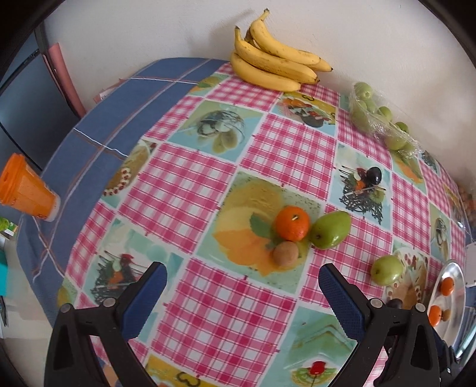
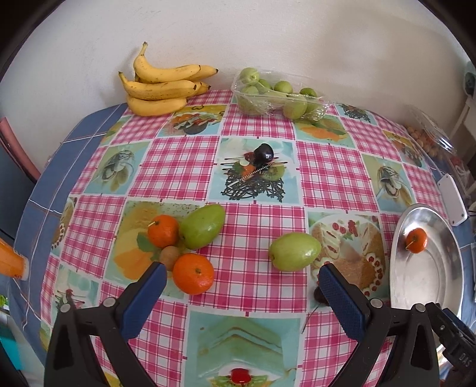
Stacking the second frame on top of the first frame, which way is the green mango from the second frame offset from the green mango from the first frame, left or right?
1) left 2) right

1) left

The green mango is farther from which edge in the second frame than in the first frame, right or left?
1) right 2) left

1) right

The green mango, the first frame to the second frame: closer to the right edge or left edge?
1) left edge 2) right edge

1) left edge

